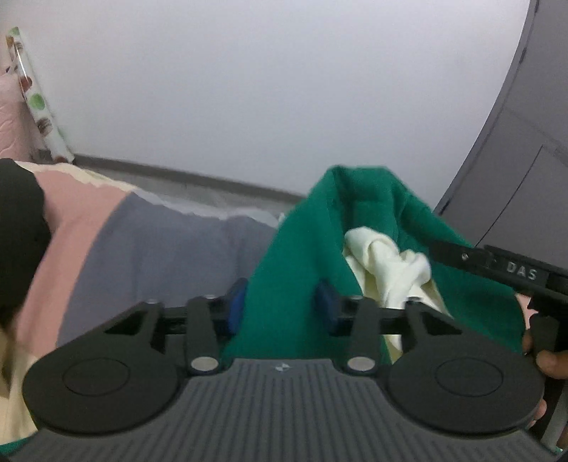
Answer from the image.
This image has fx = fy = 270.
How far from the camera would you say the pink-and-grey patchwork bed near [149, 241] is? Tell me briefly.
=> Roughly 202mm from the viewpoint.
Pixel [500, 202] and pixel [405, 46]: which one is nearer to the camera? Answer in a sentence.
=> Pixel [405, 46] is closer to the camera.
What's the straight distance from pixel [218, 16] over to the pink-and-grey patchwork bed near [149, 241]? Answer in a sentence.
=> It's about 919mm.
